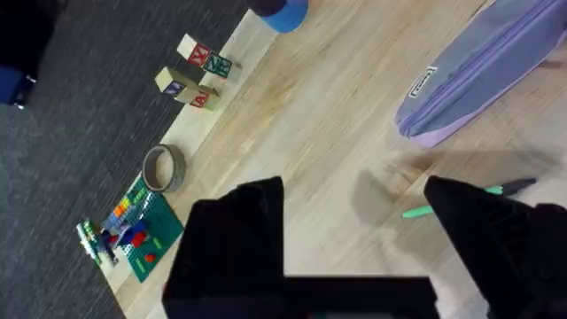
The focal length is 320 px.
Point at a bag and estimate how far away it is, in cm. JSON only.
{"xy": [479, 72], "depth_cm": 31.2}
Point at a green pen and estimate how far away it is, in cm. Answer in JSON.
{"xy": [418, 212], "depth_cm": 41.0}
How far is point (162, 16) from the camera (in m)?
1.990
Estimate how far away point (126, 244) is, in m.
0.651
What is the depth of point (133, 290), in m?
0.664
